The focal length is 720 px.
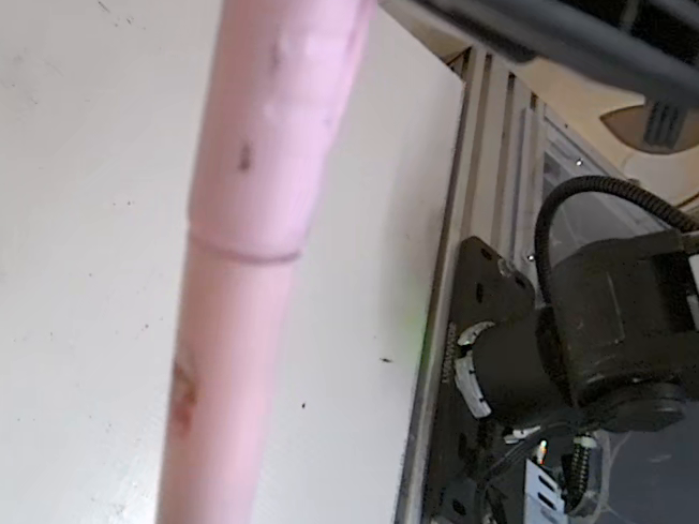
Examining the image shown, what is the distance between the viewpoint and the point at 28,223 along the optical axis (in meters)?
0.327

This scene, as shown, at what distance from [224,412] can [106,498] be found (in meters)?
0.270

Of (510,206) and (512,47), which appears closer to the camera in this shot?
(512,47)

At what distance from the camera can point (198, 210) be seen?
0.235 feet

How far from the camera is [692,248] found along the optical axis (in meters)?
0.418

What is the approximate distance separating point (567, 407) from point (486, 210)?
0.603ft

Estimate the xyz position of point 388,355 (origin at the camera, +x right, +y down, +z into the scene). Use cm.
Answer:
(1.9, 5.2, 46.5)

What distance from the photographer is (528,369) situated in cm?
45.8

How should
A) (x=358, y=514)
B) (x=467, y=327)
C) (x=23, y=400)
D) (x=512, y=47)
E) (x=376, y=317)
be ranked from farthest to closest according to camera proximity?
(x=467, y=327), (x=376, y=317), (x=358, y=514), (x=23, y=400), (x=512, y=47)

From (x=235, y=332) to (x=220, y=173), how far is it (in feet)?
0.052

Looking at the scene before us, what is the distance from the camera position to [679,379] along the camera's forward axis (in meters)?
0.410

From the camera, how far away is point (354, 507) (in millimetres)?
409

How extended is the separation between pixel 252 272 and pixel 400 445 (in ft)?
1.277

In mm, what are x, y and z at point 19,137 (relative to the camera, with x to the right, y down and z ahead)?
(-169, -59, 338)

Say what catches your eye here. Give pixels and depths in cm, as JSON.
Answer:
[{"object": "pink cap", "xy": [284, 63], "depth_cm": 6.5}, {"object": "pink pen", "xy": [212, 409], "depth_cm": 7.7}]

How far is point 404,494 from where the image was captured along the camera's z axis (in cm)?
44.0

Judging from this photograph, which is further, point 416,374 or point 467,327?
point 467,327

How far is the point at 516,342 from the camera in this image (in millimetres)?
466
